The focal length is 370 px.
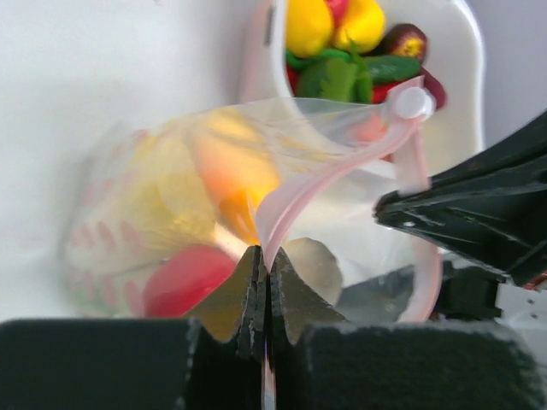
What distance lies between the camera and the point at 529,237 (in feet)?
0.616

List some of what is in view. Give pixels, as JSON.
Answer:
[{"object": "pink zipper strip", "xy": [308, 192]}]

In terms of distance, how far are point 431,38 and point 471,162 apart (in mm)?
454

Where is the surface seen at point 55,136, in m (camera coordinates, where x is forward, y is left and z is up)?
(0.384, 0.232, 0.073)

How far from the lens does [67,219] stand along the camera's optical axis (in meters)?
0.381

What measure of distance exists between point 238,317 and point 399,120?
13.1 cm

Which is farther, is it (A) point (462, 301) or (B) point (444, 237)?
(A) point (462, 301)

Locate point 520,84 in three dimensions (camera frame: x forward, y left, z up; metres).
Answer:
(0.684, -0.460, 0.226)

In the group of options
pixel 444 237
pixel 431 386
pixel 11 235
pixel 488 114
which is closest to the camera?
pixel 431 386

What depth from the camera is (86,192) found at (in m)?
0.381

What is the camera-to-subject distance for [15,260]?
355 mm

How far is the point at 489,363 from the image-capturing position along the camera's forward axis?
2.9 centimetres

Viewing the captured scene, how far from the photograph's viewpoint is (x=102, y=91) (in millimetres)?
412

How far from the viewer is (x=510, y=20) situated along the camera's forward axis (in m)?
0.664

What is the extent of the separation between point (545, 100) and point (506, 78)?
0.270 feet

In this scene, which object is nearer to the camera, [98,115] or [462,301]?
[98,115]

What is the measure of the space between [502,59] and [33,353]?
0.850 m

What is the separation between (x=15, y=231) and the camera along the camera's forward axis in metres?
0.358
